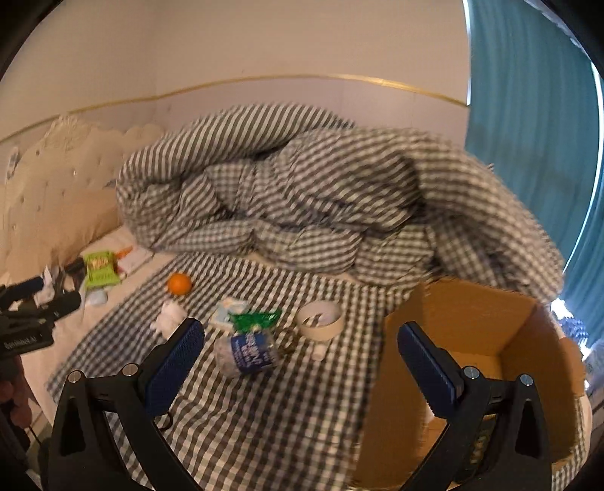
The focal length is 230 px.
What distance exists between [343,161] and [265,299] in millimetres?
315

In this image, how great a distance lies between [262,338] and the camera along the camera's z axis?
1.015 feet

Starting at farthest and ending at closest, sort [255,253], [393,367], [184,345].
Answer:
[255,253]
[393,367]
[184,345]

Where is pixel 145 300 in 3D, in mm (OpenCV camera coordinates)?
(-342, 103, 420)

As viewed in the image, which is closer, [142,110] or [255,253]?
[255,253]

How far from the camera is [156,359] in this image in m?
0.070

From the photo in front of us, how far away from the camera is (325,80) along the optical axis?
101.5 centimetres

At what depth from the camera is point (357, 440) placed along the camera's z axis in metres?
0.234

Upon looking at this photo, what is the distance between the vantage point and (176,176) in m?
0.491

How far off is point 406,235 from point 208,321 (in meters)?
0.434

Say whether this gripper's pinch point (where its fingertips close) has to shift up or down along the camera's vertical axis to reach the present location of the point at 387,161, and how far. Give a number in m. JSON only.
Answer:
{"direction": "up", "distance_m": 0.198}

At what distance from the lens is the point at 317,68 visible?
983mm

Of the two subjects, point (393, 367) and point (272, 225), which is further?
point (272, 225)

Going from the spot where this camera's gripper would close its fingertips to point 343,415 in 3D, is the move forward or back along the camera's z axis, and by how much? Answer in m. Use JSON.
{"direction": "forward", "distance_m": 0.137}

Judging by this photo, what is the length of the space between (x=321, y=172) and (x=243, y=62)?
122.5 centimetres

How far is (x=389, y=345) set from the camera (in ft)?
0.988

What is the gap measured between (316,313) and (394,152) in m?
0.332

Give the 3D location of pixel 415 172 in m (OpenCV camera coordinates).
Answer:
(0.206, -0.147, 0.372)

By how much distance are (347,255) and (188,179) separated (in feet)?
1.433

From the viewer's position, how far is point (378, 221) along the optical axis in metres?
0.442

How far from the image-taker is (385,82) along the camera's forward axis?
3.089ft

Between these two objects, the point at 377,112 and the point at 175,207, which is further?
the point at 377,112

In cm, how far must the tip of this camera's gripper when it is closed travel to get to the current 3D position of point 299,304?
33.8

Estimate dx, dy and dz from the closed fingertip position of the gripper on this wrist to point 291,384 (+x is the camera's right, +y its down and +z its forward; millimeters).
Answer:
(-17, 160, 183)

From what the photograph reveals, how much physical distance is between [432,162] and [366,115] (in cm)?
95.0

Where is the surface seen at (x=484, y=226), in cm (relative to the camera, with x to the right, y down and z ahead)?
(29.8, -4.4, 29.3)

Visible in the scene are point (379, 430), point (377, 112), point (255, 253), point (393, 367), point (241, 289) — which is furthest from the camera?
point (377, 112)
